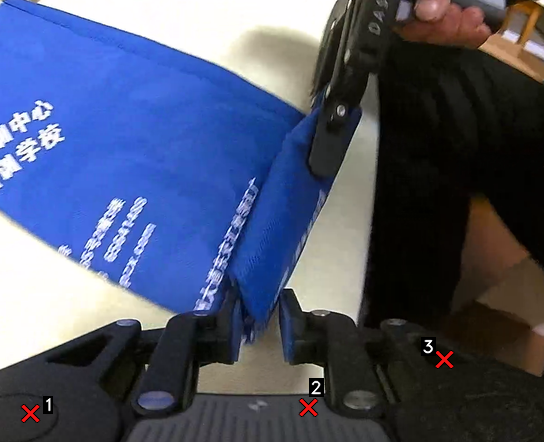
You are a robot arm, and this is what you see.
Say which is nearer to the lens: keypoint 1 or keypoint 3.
keypoint 1
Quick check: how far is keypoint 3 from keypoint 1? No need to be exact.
4in
